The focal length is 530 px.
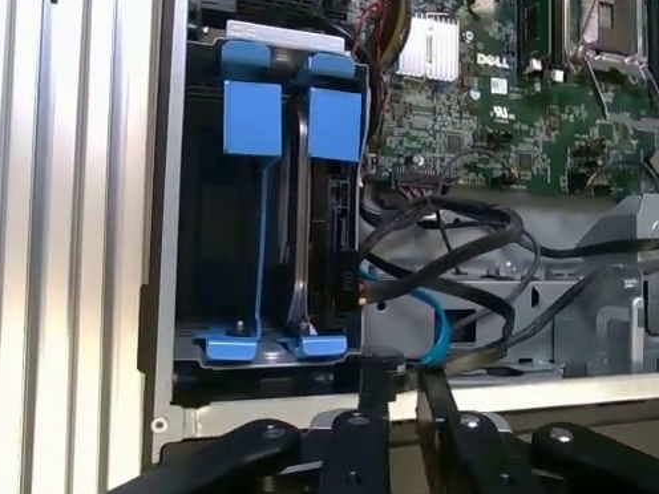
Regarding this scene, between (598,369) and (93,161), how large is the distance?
30.2 centimetres

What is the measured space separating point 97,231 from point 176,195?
176 mm

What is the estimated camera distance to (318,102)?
7.55 inches

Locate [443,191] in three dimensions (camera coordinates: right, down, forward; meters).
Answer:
(0.078, -0.038, 0.358)

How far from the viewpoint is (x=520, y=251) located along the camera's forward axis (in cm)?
37.2

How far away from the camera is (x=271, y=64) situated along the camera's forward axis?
0.190m

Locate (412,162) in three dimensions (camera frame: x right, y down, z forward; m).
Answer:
(0.055, -0.056, 0.343)

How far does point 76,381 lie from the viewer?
0.316 m

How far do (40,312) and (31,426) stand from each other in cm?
6.4

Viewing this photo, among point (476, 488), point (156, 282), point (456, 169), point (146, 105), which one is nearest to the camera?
point (476, 488)

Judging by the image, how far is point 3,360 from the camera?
306mm

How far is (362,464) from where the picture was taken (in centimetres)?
9.4

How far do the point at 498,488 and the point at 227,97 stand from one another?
0.148 metres

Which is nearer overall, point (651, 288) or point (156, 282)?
point (156, 282)

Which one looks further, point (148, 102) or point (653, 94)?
point (653, 94)

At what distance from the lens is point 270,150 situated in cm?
18.8

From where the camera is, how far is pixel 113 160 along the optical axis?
326mm

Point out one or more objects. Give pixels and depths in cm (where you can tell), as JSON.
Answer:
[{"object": "light blue wire", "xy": [437, 318]}, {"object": "disk", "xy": [331, 222], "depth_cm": 19.9}]
